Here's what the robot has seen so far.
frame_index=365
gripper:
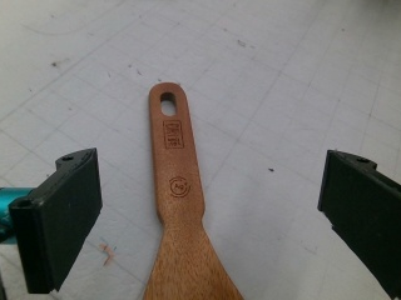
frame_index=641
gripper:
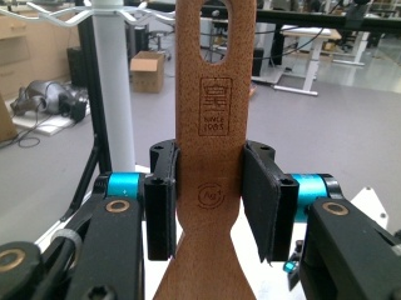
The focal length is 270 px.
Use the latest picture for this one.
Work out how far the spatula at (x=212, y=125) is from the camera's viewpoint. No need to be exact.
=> about 0.10 m
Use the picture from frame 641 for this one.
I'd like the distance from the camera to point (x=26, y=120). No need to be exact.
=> about 2.17 m
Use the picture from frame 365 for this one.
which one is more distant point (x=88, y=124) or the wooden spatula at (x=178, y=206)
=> point (x=88, y=124)
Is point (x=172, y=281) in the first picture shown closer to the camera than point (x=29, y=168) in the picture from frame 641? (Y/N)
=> Y
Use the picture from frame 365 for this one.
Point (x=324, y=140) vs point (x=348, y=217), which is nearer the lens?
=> point (x=348, y=217)
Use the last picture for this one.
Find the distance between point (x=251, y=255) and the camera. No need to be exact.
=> about 0.51 m
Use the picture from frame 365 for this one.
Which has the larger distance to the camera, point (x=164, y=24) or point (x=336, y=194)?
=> point (x=164, y=24)
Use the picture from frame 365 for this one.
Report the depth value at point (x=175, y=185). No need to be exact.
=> about 0.14 m
